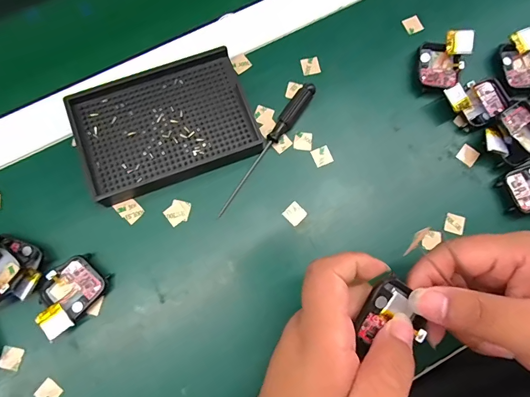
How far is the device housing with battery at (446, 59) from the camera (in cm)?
31.3
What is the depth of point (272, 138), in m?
0.292
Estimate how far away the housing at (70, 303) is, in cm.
27.2
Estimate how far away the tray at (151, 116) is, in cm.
29.6
